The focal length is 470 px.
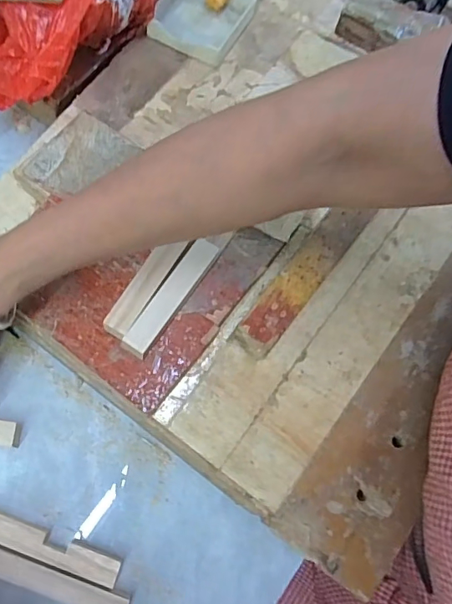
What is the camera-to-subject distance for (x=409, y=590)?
38.1 centimetres

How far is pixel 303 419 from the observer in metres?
0.348

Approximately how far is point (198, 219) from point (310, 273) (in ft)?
0.421

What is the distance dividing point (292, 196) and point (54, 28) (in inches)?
9.13

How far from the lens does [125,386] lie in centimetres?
31.5

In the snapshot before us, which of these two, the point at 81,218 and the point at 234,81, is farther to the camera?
the point at 234,81

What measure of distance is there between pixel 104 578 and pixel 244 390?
0.166 m

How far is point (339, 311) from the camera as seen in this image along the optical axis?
37.9 centimetres

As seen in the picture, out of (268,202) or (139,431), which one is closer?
(268,202)

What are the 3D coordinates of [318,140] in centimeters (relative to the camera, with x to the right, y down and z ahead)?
(4.1, -7.6, 25.4)

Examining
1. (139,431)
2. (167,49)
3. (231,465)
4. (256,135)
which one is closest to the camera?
(256,135)

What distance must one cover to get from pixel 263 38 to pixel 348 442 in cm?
35.9

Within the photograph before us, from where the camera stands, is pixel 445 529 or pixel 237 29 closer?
pixel 445 529

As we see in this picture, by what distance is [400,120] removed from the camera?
0.790 feet

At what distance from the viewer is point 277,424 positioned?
34.3 centimetres

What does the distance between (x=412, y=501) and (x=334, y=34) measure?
39.6cm

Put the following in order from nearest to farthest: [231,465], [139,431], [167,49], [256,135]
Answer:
[256,135]
[231,465]
[139,431]
[167,49]

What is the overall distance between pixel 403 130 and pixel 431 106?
1.3 cm

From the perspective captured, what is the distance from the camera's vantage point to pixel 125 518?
339mm

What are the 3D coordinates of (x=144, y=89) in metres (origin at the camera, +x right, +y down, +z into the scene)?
(-0.077, -0.185, 0.431)

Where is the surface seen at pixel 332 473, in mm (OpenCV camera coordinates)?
(73, 128, 361)

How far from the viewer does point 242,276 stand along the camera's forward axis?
359 millimetres

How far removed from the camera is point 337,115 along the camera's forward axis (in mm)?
248
